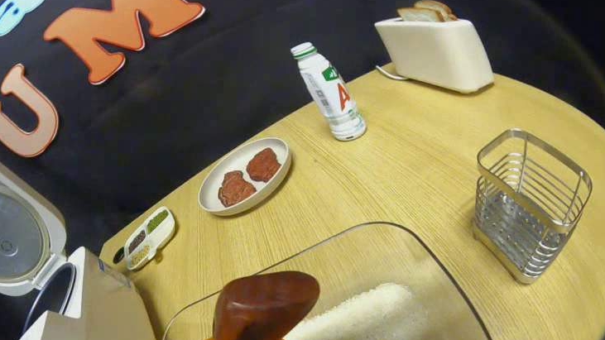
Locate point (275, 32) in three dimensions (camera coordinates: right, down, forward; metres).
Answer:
(-0.045, -0.427, 0.633)

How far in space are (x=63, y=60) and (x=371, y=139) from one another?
793mm

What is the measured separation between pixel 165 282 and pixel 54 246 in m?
0.221

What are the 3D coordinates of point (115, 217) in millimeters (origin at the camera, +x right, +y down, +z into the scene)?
(-676, 173, 783)

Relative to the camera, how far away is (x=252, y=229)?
40.8 cm

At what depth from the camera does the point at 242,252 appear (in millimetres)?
375

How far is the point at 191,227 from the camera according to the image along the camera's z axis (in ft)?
1.628

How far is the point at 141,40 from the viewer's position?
52.0 cm

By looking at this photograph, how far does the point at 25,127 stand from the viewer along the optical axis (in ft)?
1.564

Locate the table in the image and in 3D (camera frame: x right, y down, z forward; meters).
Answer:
[419, 164], at (0.172, -0.017, 0.366)

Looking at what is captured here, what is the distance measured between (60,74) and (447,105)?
92.6 centimetres

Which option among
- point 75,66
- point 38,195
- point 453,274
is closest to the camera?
point 453,274

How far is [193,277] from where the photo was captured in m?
0.372

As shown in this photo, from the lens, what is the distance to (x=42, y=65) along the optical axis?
41.7 centimetres

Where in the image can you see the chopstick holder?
(529, 204)

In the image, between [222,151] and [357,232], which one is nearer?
[357,232]

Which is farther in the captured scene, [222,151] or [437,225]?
[222,151]

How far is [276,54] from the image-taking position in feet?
2.191

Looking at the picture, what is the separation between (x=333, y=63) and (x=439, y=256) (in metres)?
0.661

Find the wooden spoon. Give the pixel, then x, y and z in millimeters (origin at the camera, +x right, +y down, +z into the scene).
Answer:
[259,320], at (-11, 52, 68)
